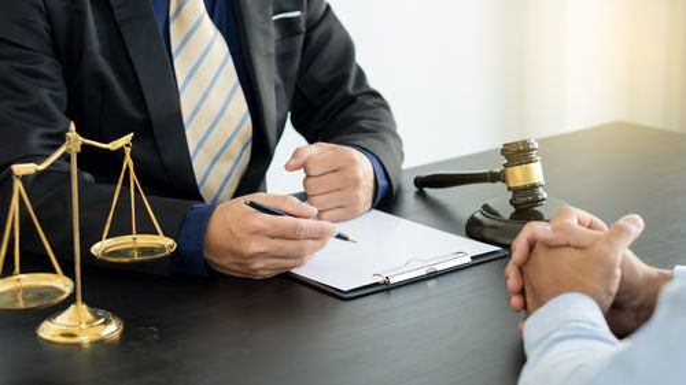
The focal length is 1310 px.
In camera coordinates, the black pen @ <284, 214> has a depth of 1.3 metres.
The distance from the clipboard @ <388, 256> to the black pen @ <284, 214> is 0.1 metres.
